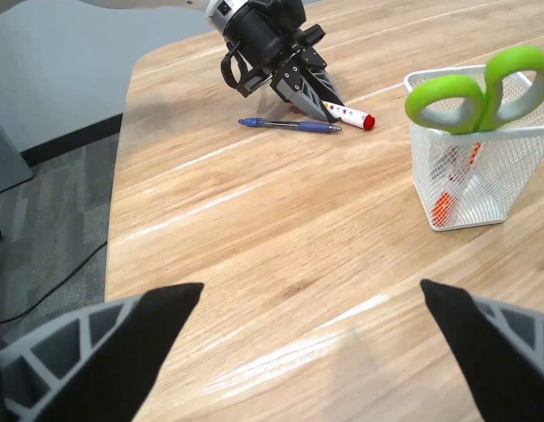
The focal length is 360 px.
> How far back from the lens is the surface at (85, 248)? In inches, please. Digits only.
58.3
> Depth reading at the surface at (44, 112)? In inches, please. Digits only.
75.6
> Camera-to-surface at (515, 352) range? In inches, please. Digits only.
2.6
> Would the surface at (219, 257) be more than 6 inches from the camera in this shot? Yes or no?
Yes
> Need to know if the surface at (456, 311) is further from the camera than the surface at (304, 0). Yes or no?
No
